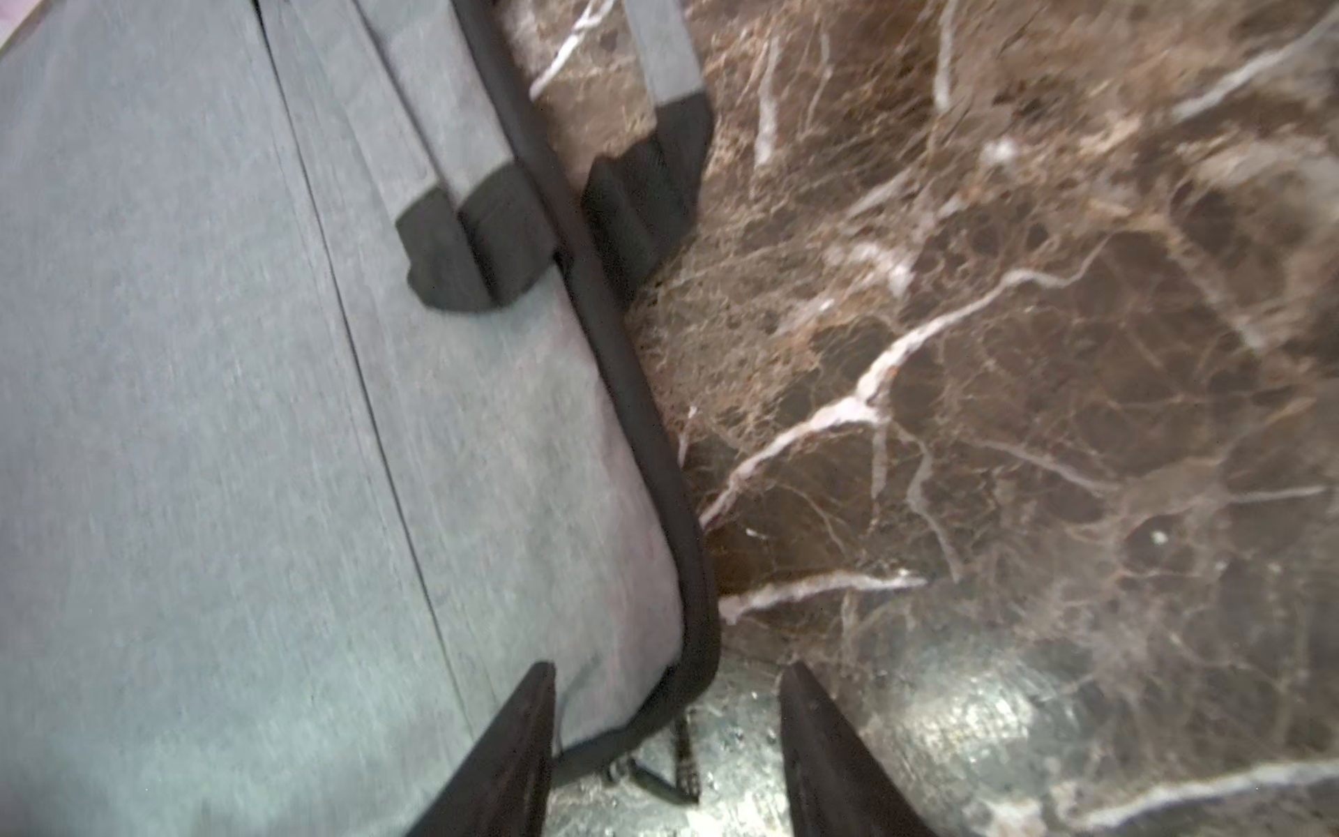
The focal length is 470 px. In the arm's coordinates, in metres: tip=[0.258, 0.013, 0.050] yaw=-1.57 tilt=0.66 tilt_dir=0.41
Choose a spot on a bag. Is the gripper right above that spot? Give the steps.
Bag: pixel (346, 498)
Spot straight below the gripper: (704, 634)
Error right in the picture: about -0.105 m
Error up in the picture: about 0.034 m
Picture right, in the arm's axes = (cos(yaw), sin(yaw)) = (cos(-1.57), sin(-1.57)) = (0.001, -1.000)
Picture up, in the arm's axes = (-sin(yaw), cos(yaw)) = (1.000, 0.001)
Move = error right * picture right + error up * picture up = -0.105 * (0.001, -1.000) + 0.034 * (1.000, 0.001) = (0.034, 0.105) m
New position = tip + move = (0.258, 0.013) + (0.034, 0.105) = (0.292, 0.118) m
Distance to move = sqrt(0.034^2 + 0.105^2) = 0.110 m
Lined up (within 0.02 m)? 0.110 >= 0.02, so no
